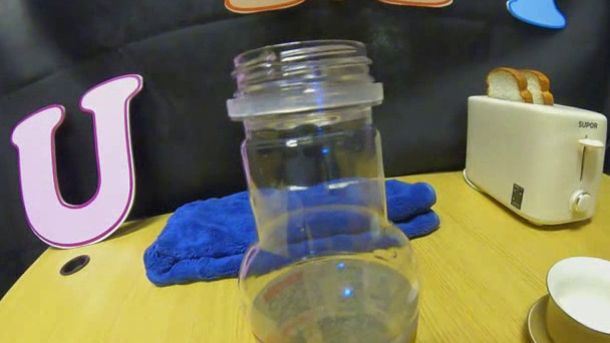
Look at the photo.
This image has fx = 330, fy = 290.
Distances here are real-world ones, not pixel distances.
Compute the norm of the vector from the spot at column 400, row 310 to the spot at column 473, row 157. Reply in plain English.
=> A string stretched from the spot at column 400, row 310 to the spot at column 473, row 157 would measure 41.9 centimeters.
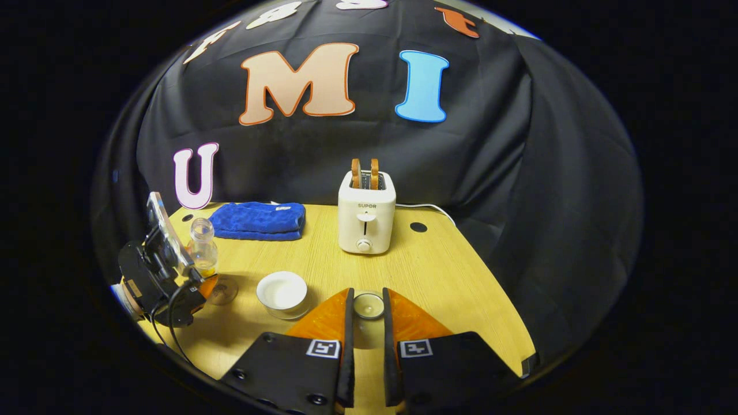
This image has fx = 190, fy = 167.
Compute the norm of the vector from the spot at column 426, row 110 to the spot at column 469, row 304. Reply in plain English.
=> A string stretched from the spot at column 426, row 110 to the spot at column 469, row 304 would measure 58.6 centimeters.
